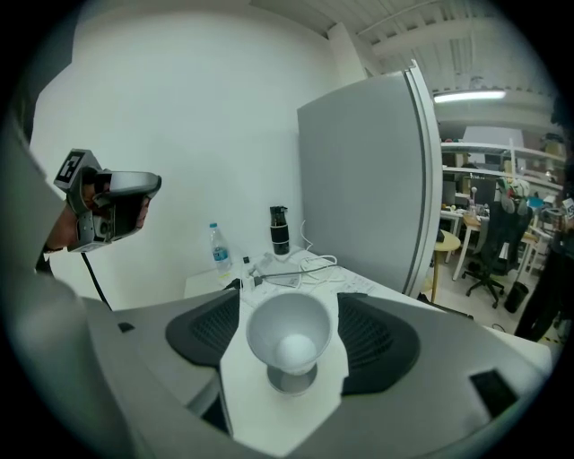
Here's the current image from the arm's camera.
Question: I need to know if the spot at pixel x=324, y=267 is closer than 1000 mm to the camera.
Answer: yes

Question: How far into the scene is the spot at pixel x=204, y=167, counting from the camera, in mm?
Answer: 493 mm

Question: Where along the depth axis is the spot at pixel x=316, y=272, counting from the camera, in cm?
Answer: 50.7 cm

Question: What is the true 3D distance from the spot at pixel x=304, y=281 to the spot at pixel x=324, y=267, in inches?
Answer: 4.0 in

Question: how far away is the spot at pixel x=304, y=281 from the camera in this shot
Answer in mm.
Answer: 469 mm

